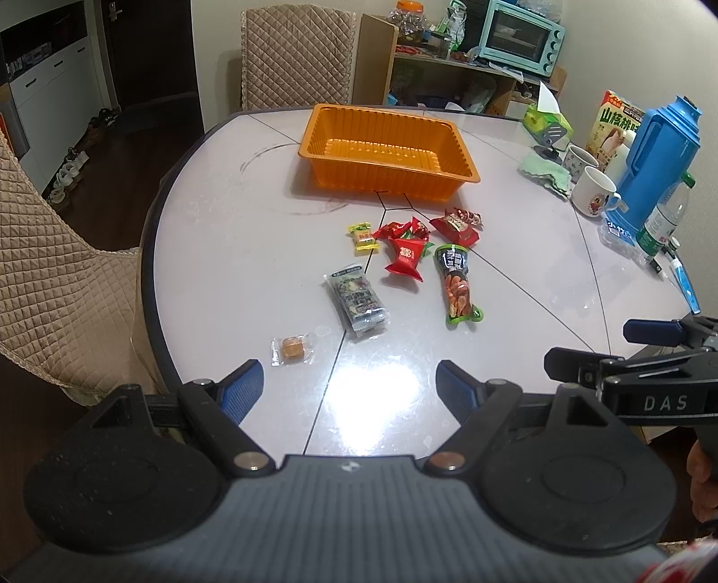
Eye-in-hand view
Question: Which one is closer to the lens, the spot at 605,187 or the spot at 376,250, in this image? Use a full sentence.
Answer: Between the spot at 605,187 and the spot at 376,250, the one that comes first in depth is the spot at 376,250.

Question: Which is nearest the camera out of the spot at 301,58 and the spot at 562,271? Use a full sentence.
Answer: Of the spot at 301,58 and the spot at 562,271, the camera is closer to the spot at 562,271.

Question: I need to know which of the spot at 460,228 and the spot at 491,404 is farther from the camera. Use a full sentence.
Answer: Between the spot at 460,228 and the spot at 491,404, the greater distance from the camera belongs to the spot at 460,228.

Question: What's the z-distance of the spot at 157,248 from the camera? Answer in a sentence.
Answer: The distance from the camera to the spot at 157,248 comes out to 41.3 centimetres.

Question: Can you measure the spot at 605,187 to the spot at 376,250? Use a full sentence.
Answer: The distance separating the spot at 605,187 and the spot at 376,250 is roughly 54.0 centimetres.

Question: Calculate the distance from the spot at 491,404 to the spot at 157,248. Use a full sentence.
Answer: As the crow flies, the spot at 491,404 to the spot at 157,248 is 46.1 centimetres.

